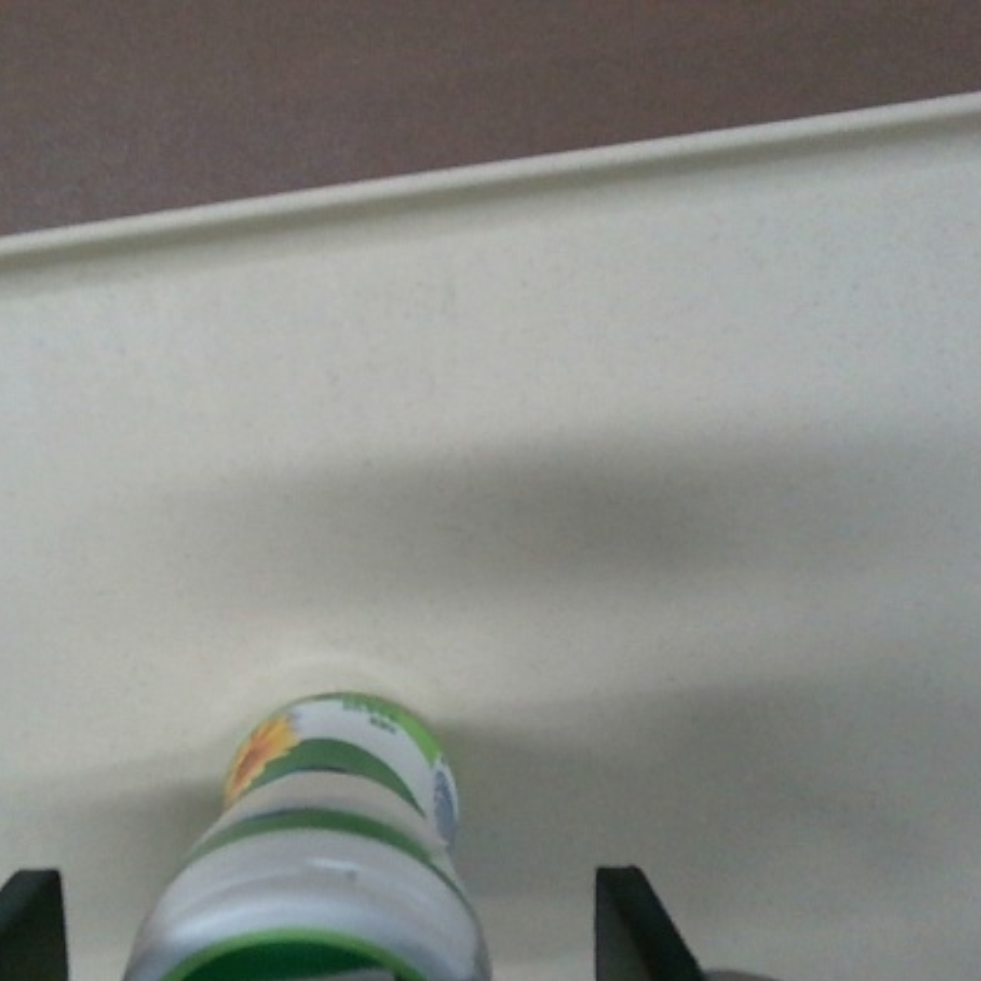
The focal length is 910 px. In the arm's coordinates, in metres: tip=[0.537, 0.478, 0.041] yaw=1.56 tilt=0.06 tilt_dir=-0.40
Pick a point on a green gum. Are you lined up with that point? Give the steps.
Green gum: at (325, 937)
Spot straight below the gripper: (334, 875)
Gap right in the picture ~ 0.003 m
Gap up in the picture ~ 0.013 m, ignoring height (the point only appears below the landing spot because of the viewpoint)
Picture right, in the arm's axes = (cos(yaw), sin(yaw)) = (cos(1.56), sin(1.56)) = (0.011, 1.000)
Picture up, in the arm's axes = (-sin(yaw), cos(yaw)) = (-1.000, 0.011)
Move = gap right * picture right + gap up * picture up = 0.003 * (0.011, 1.000) + 0.013 * (-1.000, 0.011) = (-0.013, 0.003) m
New position = tip + move = (0.537, 0.478) + (-0.013, 0.003) = (0.524, 0.481) m
Distance to move = sqrt((-0.013)**2 + 0.003**2) = 0.013 m
Lined up (within 0.02 m)? 0.013 < 0.02, so yes
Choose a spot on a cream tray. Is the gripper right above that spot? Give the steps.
Cream tray: at (801, 470)
Spot straight below the gripper: (334, 875)
Gap right in the picture ~ 0.095 m
Gap up in the picture ~ 0.064 m
Picture right, in the arm's axes = (cos(yaw), sin(yaw)) = (cos(1.56), sin(1.56)) = (0.011, 1.000)
Picture up, in the arm's axes = (-sin(yaw), cos(yaw)) = (-1.000, 0.011)
Move = gap right * picture right + gap up * picture up = 0.095 * (0.011, 1.000) + 0.064 * (-1.000, 0.011) = (-0.063, 0.096) m
New position = tip + move = (0.537, 0.478) + (-0.063, 0.096) = (0.474, 0.574) m
Distance to move = sqrt((-0.063)**2 + 0.096**2) = 0.115 m
Lined up (within 0.02 m)? 0.115 >= 0.02, so no
